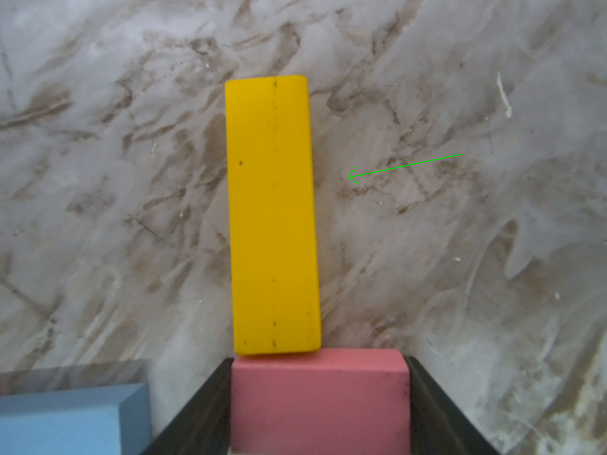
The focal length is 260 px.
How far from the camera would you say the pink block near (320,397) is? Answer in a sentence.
I'd say 8.2 centimeters.
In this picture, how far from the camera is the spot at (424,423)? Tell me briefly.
7.4 centimeters.
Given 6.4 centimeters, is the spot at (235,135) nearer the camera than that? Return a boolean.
False
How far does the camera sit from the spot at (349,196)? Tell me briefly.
Approximately 10.1 centimeters.
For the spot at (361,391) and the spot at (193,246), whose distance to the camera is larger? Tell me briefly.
The spot at (193,246), I'd say.
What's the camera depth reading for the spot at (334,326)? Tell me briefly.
10.0 centimeters.
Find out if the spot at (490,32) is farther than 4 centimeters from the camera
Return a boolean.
True
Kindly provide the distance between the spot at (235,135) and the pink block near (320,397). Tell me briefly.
Around 8.7 centimeters.
